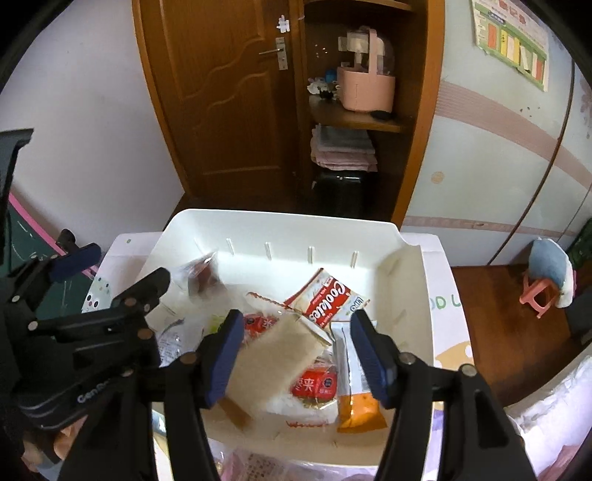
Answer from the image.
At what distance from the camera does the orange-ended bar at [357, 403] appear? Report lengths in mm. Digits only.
187
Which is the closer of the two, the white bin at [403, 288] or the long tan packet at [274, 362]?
long tan packet
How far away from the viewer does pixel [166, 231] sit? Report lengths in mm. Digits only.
263
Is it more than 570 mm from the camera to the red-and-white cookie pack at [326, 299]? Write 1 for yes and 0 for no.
0
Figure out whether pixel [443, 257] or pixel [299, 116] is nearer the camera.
pixel [443, 257]
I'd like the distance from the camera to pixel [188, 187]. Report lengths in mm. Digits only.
1484
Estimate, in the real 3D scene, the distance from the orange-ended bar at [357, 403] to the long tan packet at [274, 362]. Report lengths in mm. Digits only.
96
